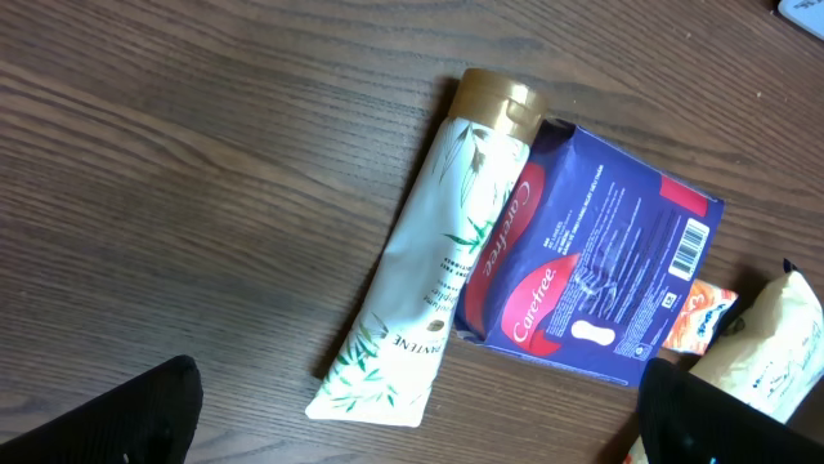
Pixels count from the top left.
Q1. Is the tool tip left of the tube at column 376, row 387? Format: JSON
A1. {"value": false}

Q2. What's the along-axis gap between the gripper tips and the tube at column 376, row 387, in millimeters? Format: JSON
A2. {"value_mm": 101}

